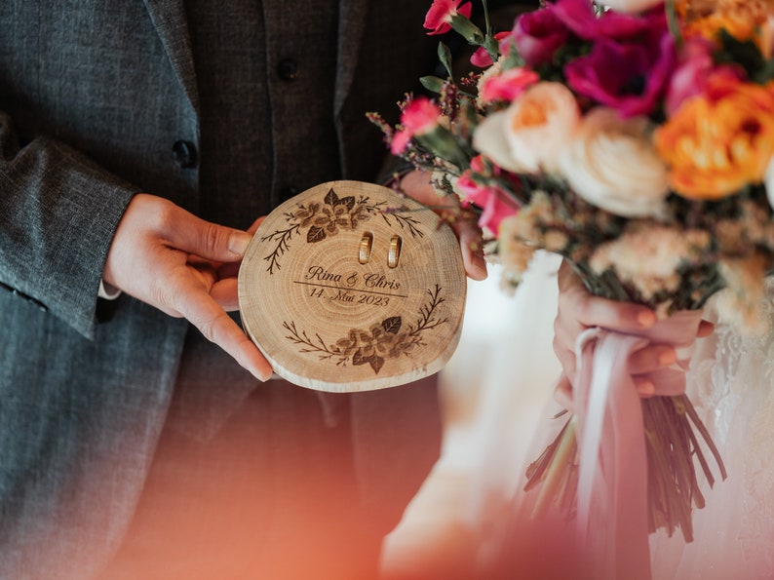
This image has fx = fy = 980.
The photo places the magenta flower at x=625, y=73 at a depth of 55.6 centimetres.
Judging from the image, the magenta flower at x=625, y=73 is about 6.1 centimetres long.
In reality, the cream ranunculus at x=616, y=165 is 6.6 centimetres wide.
